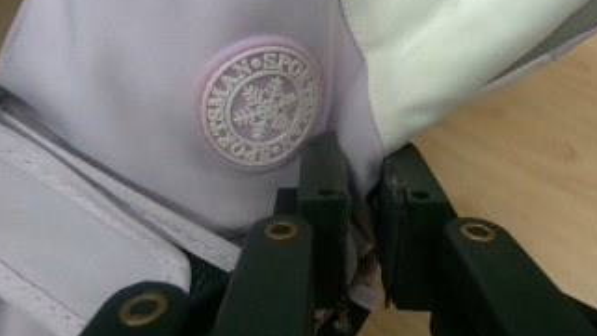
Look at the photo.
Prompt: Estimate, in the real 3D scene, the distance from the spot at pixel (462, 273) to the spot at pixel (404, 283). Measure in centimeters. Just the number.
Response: 1.9

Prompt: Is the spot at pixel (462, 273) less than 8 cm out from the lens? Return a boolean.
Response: true

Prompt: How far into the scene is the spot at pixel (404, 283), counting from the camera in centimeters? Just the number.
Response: 8.1

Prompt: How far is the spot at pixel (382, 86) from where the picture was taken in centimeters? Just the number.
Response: 9.0

